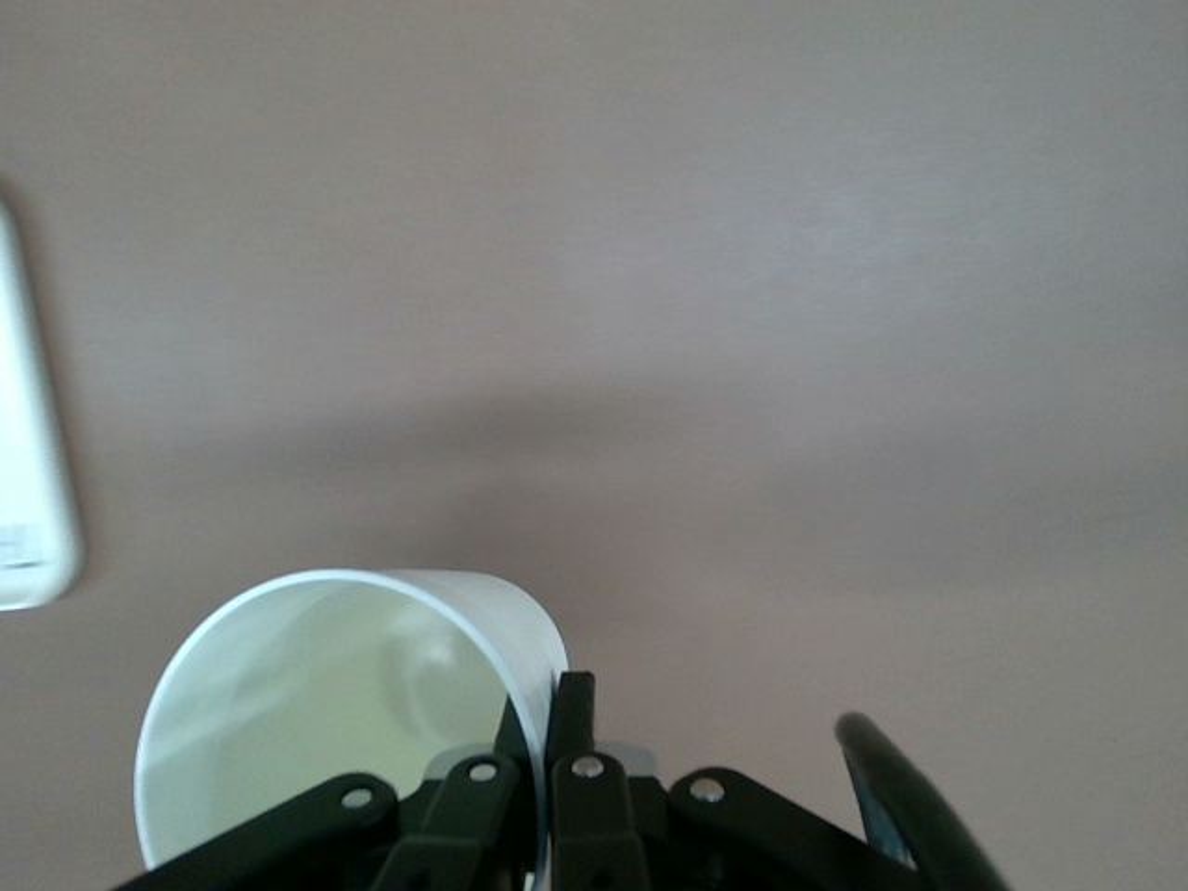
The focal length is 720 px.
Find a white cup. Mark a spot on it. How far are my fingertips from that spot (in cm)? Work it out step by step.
Where the fingertips would meet: pixel (551, 710), depth: about 16.4 cm
White cup: pixel (327, 672), depth: about 18.4 cm
Ahead = object depth - fingertip depth = 18.4 - 16.4 = 2.0 cm
Right of the fingertips: about -5.9 cm
Down from the fingertips: about -0.2 cm
Total distance = sqrt(ahead^2 + right^2 + down^2) = sqrt(2.0^2 + (-5.9)^2 + (-0.2)^2) = 6.2 cm
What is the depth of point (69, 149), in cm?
33.3
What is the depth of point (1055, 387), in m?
0.31
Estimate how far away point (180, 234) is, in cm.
33.5
